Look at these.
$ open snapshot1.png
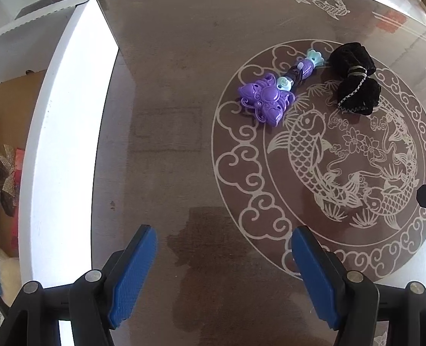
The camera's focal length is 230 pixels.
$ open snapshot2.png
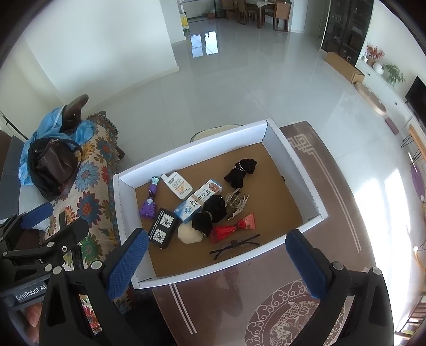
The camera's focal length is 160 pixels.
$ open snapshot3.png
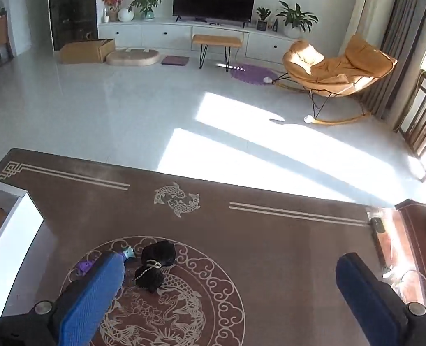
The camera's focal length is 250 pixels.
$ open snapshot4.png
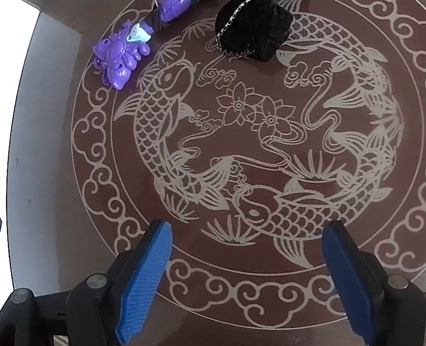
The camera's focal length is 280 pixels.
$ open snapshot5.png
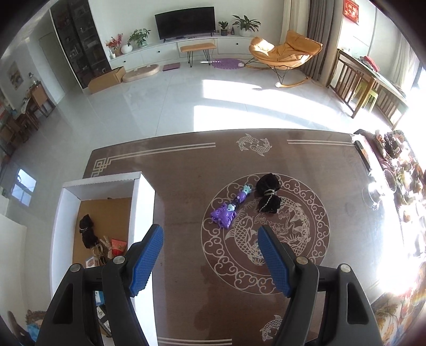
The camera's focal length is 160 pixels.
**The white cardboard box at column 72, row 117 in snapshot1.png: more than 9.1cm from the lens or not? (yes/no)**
Yes.

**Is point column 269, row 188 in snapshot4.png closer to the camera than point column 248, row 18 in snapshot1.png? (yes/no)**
Yes.

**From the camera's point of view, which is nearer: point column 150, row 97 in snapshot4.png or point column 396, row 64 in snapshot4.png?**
Point column 396, row 64 in snapshot4.png.

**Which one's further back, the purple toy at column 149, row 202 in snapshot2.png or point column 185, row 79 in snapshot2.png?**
Point column 185, row 79 in snapshot2.png.

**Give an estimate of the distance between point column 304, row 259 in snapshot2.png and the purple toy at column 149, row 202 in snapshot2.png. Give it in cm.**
45.2cm.

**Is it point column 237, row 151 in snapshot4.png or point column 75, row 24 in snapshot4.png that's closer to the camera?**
Point column 237, row 151 in snapshot4.png.

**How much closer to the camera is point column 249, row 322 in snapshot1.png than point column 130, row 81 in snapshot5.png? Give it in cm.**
172.5cm.

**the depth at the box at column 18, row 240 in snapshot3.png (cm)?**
42.4cm.

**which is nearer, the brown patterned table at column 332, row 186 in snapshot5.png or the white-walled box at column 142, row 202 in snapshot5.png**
The white-walled box.

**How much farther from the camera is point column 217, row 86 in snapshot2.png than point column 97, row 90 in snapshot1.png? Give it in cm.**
118.7cm.

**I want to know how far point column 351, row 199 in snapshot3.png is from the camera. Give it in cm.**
132.6cm.

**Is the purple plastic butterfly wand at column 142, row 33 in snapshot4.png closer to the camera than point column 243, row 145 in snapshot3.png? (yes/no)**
Yes.

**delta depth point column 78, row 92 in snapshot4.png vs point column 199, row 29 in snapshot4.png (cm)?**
4.3cm.

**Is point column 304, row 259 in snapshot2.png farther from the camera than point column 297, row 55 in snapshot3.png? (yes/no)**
No.

